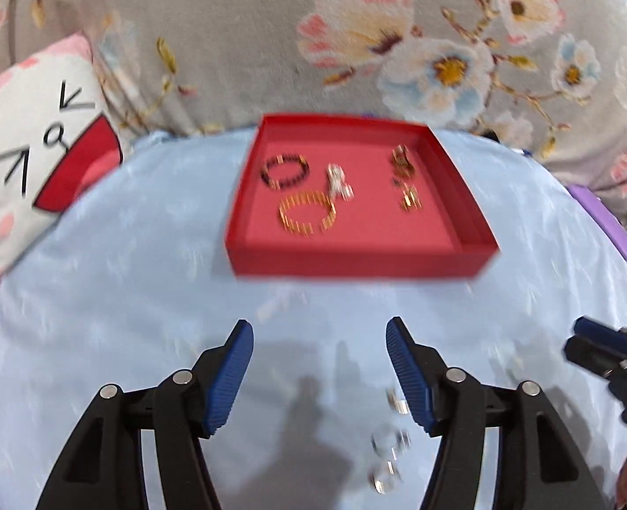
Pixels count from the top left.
In the comparison between pixel (387,191) and the red tray located at (353,254), the closer to the camera is the red tray located at (353,254).
Taking pixel (105,373) as the reference, pixel (96,193) is farther away by 15 centimeters.
Between the red tray located at (353,254) and pixel (106,314), the distance is 23 centimeters.
